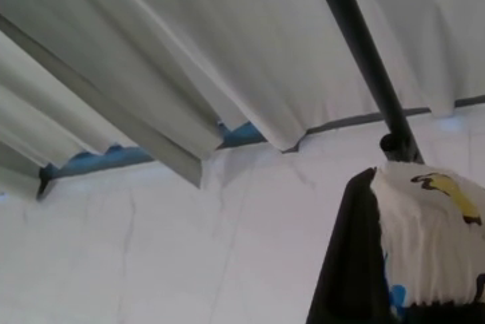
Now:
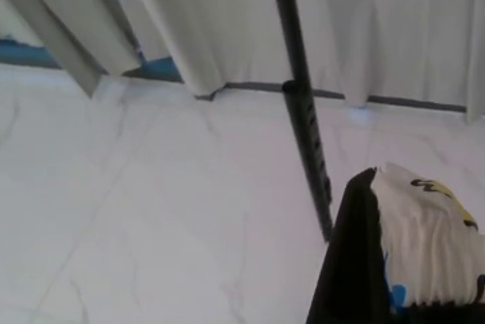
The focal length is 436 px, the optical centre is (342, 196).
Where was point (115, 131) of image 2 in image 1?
[218, 205]
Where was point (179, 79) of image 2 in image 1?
[262, 139]
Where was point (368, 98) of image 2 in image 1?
[454, 104]
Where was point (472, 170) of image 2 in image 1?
out of view
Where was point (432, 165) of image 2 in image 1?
out of view
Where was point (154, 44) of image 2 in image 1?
[233, 115]
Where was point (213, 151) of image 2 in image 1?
[311, 202]
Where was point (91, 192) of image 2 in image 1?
[211, 269]
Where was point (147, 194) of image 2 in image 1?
[261, 260]
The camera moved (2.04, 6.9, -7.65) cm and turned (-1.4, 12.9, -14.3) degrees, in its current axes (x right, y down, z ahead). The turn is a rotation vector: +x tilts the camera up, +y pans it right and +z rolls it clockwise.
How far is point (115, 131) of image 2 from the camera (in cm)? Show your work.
In image 1: (218, 205)
Lens distortion: small
With the camera's turn undone = (218, 205) rotated by (1.4, -12.9, 14.3) degrees = (107, 148)
Parallax in y = 148 - 131 = 17 px
Pixels from centre = 148 - 196 = -48 px
Depth = (focal length × move down - pixels from centre × move ahead) / parallax = (436 × 6.9 - (-48) × (-7.65)) / 17 = (3008.4 - 367.2) / 17 = 2641.2 / 17 = 155.4 cm
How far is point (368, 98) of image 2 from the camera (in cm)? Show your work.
In image 1: (454, 104)
Lens distortion: small
With the camera's turn undone = (454, 104) rotated by (1.4, -12.9, 14.3) degrees = (374, 114)
Parallax in y = 114 - 98 = 16 px
Pixels from centre = 114 - 196 = -82 px
Depth = (focal length × move down - pixels from centre × move ahead) / parallax = (436 × 6.9 - (-82) × (-7.65)) / 16 = (3008.4 - 627.3) / 16 = 2381.1 / 16 = 148.8 cm
